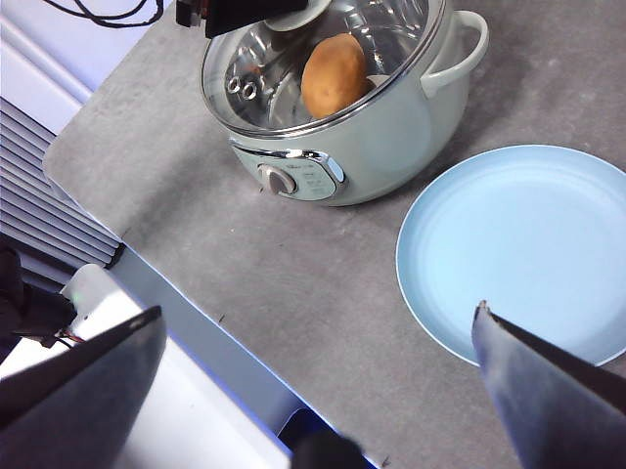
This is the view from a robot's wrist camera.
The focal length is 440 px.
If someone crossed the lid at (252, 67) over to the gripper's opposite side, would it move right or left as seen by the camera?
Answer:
right
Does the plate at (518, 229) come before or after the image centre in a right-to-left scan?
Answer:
before
